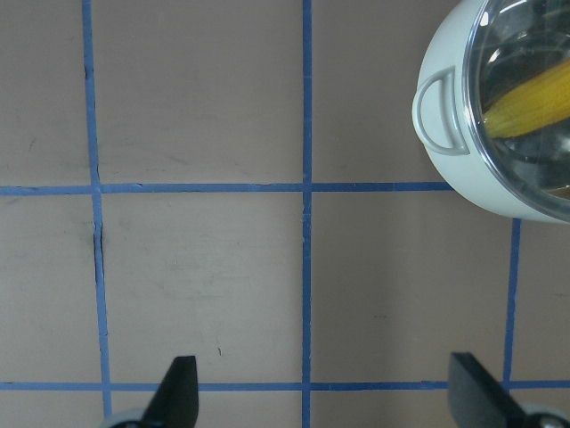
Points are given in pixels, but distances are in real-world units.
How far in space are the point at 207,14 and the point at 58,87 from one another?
184mm

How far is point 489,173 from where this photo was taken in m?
0.330

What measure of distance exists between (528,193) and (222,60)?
32.9 cm

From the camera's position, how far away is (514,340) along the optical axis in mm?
485

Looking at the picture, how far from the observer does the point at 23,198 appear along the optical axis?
0.469 m

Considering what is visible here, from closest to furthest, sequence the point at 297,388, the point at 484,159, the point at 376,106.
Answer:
1. the point at 484,159
2. the point at 376,106
3. the point at 297,388

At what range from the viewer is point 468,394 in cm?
12.9

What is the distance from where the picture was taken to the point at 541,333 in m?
0.484

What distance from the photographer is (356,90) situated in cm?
45.4

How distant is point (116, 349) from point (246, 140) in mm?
290

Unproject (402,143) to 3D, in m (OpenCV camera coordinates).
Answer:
(0.126, -0.078, 0.461)

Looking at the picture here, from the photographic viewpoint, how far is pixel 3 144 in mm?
462

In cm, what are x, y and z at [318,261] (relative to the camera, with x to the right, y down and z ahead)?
(3.4, 5.6, 47.6)

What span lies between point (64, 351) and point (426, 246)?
0.443m

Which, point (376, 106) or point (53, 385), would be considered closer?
point (376, 106)

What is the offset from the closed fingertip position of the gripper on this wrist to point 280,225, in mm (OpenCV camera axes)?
(-21, -45, 311)

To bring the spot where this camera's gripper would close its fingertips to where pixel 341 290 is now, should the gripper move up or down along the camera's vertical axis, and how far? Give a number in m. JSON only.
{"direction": "down", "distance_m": 0.031}

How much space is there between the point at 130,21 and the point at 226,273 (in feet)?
0.973

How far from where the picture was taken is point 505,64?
409mm

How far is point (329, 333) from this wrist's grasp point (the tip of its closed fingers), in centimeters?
33.7

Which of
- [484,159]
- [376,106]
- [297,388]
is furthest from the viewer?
[297,388]

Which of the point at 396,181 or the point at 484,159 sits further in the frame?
the point at 396,181

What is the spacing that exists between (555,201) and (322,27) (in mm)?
286

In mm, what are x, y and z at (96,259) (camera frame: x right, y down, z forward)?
(-223, 54, 477)

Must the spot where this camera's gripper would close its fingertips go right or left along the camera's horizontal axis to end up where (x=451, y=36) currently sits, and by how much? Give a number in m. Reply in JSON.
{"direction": "right", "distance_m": 0.127}

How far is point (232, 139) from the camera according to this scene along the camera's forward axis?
0.461 m

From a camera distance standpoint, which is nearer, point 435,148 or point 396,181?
point 435,148
